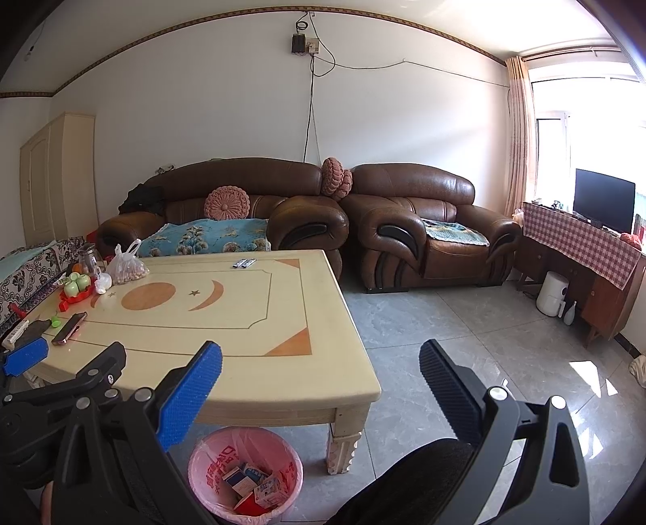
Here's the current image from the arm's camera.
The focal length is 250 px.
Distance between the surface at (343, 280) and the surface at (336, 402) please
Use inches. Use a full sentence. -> The Euclidean distance from the surface at (343, 280) to the surface at (336, 402) measures 60 in.
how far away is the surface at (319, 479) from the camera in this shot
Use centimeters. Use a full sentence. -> From the viewpoint of this photo, the surface at (319, 479) is 58 cm away.
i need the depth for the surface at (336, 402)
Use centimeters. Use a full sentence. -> The range from the camera to the surface at (336, 402) is 40 cm.
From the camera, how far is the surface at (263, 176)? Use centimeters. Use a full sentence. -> Measured from the camera, the surface at (263, 176) is 186 cm away.
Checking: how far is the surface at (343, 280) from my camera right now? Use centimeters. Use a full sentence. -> The surface at (343, 280) appears at a camera distance of 190 cm.
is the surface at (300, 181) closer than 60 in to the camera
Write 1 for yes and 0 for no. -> 0
